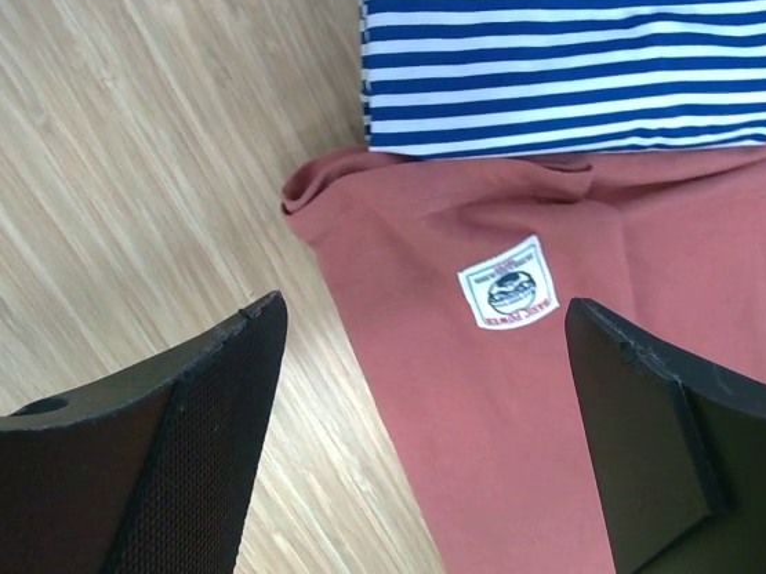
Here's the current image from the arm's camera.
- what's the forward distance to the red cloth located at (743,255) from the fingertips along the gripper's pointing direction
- 0.097 m
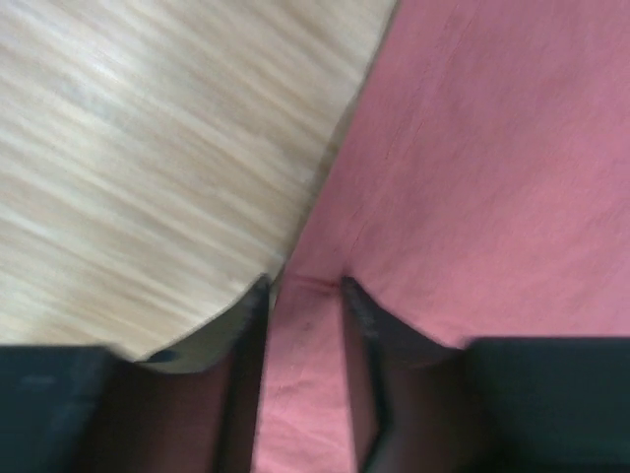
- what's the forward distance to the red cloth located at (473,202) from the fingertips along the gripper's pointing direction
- 0.020 m
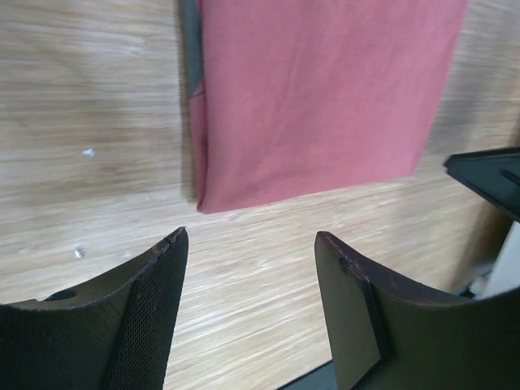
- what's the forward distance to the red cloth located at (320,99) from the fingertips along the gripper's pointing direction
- 0.093 m
